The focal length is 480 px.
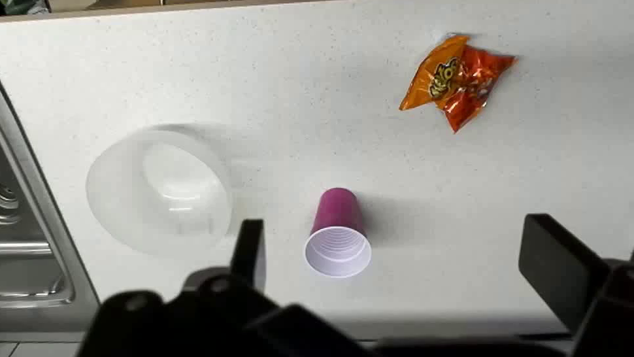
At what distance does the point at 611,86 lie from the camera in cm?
61.8

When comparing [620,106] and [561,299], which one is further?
[620,106]

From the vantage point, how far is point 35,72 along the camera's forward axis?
2.110 feet

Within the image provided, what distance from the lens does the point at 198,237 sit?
0.735m

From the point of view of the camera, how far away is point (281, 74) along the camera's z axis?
0.631m

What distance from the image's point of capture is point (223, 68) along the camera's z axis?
0.628m

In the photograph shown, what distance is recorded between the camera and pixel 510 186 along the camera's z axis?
70.3cm

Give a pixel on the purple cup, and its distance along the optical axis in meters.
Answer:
(338, 210), 0.671 meters

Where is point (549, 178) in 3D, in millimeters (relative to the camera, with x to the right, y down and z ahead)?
(330, 0, 693)

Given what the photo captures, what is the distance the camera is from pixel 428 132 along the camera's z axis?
664 millimetres

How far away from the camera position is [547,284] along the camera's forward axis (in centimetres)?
14.6

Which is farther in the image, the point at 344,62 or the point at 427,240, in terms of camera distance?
the point at 427,240

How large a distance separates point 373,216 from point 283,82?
254mm

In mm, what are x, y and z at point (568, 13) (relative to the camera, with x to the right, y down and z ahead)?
(294, -193, 573)

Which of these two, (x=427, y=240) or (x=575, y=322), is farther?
(x=427, y=240)

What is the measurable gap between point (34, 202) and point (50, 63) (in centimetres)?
26.4

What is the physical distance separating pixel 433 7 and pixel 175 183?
439 millimetres

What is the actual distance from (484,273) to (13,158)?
775 mm
